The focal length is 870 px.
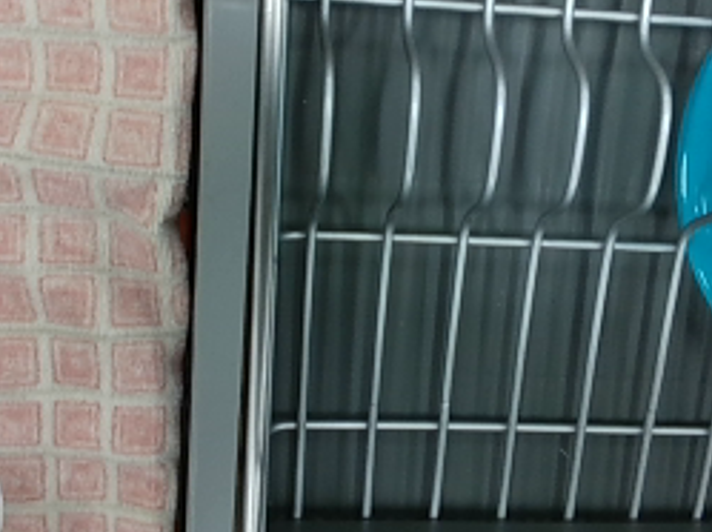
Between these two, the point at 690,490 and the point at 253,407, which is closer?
the point at 253,407

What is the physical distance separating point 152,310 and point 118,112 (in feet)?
0.231

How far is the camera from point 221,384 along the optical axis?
11.16 inches

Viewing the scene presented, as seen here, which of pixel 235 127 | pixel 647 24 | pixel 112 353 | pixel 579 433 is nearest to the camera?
pixel 235 127

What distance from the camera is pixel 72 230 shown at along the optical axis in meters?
0.293

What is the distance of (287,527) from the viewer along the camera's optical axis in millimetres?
370

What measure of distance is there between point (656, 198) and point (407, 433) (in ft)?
0.484

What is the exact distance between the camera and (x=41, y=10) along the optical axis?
0.867 ft

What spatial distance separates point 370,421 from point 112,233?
0.139 m

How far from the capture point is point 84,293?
0.292 m

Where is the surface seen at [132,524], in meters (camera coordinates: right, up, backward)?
(-0.079, -0.092, -0.314)

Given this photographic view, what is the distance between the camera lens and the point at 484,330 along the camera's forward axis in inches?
15.06

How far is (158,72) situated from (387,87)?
0.109 m

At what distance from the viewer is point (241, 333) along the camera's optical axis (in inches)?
10.97

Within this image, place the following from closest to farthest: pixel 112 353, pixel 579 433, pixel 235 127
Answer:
pixel 235 127, pixel 112 353, pixel 579 433

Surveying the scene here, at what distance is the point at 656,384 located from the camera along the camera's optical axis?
1.274 ft

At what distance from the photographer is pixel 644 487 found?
407 mm

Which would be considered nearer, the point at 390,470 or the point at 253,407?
the point at 253,407

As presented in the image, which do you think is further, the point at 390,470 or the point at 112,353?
the point at 390,470

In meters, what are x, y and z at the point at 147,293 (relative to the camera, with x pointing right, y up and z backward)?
(-0.072, -0.009, -0.302)

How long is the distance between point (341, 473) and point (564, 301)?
12.4 centimetres

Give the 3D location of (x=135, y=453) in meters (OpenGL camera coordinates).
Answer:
(-0.077, -0.065, -0.306)

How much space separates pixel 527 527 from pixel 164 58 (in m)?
0.250
